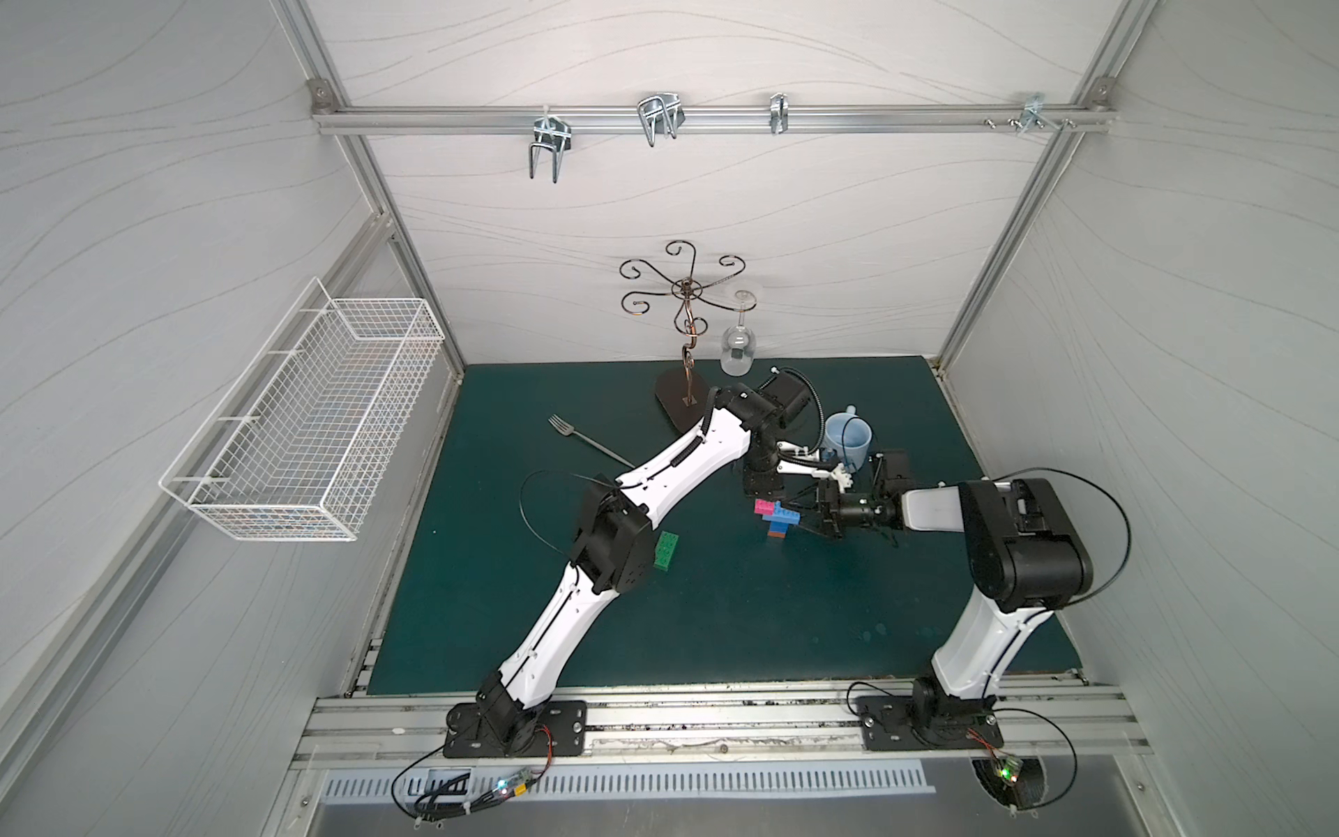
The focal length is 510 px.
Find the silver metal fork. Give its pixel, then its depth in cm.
(561, 425), 113.3 cm
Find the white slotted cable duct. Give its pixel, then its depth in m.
(426, 783), 0.717 m
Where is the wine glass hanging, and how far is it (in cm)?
(738, 348), 100.1 cm
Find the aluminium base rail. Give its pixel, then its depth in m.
(1045, 716), 0.681 m
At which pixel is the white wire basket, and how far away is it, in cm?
(304, 437), 69.9 cm
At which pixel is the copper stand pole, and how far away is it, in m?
(687, 292), 0.916 m
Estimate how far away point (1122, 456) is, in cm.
77.7
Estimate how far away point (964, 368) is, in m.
1.220
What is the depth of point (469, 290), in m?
1.094
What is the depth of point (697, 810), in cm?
69.7
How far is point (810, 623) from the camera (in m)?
0.853
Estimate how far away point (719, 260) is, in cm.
95.4
